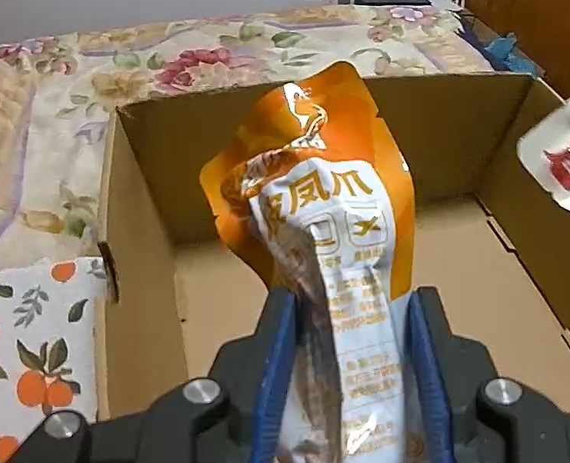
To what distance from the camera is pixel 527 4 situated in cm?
156.9

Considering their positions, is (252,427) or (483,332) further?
(483,332)

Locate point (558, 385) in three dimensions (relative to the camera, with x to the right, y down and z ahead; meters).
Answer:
(0.184, 0.113, 0.276)

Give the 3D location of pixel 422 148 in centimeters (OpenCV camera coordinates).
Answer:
(10.5, -6.3, 34.7)

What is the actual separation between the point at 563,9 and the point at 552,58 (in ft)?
0.68

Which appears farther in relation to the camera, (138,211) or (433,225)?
(433,225)

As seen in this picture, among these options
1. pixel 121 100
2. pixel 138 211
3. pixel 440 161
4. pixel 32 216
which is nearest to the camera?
pixel 138 211

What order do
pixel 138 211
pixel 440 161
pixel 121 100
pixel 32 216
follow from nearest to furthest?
pixel 138 211 → pixel 440 161 → pixel 32 216 → pixel 121 100

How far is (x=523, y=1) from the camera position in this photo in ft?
5.20

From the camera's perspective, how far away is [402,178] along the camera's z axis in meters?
0.13

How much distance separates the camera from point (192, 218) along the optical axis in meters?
0.34

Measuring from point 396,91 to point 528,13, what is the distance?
5.715ft

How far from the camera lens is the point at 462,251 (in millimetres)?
359

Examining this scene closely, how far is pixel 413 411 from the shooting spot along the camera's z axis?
103 millimetres

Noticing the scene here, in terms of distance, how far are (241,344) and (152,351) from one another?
145 mm

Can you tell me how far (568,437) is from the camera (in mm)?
64

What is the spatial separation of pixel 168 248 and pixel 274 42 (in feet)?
3.17

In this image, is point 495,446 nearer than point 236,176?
Yes

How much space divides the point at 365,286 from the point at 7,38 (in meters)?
2.21

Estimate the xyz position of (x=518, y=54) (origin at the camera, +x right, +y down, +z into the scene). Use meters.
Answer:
(0.958, -0.730, 1.693)

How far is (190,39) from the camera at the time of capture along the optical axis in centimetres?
115.7

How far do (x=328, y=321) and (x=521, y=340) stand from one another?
257 mm

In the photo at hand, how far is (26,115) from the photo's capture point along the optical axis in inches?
34.31
